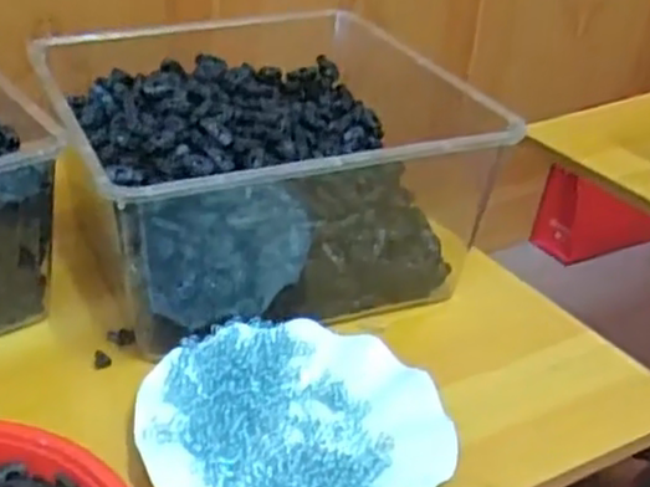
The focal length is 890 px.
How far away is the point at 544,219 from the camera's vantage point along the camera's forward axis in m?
1.732

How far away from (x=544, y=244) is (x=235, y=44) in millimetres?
849

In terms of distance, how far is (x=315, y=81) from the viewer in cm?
83.5

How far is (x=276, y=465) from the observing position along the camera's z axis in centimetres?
52.2

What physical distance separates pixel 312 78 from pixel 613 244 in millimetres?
1012

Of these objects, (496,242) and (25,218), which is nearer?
(25,218)

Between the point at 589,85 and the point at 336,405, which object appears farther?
the point at 589,85

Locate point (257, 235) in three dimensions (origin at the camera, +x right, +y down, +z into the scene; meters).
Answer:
(-0.047, -0.006, 0.628)

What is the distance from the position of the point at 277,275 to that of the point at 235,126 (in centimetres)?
13.0

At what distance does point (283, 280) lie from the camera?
0.628 m

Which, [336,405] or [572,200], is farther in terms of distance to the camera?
[572,200]

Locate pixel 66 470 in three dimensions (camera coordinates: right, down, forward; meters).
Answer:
(-0.146, 0.128, 0.493)

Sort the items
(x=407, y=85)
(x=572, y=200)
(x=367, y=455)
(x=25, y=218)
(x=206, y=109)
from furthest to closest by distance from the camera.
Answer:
(x=572, y=200), (x=407, y=85), (x=206, y=109), (x=25, y=218), (x=367, y=455)

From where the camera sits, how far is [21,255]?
23.55 inches

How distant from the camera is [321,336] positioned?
24.05 inches

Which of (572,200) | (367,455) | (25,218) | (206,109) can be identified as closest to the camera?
(367,455)

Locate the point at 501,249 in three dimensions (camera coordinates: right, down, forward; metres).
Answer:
(0.340, 0.011, 1.774)

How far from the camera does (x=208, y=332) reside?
60.0 cm

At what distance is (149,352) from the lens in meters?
0.603

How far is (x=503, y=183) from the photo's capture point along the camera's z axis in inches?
68.12

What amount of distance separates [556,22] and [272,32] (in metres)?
0.730

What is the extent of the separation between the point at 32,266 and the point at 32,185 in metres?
0.062

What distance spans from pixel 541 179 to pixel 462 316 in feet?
3.448
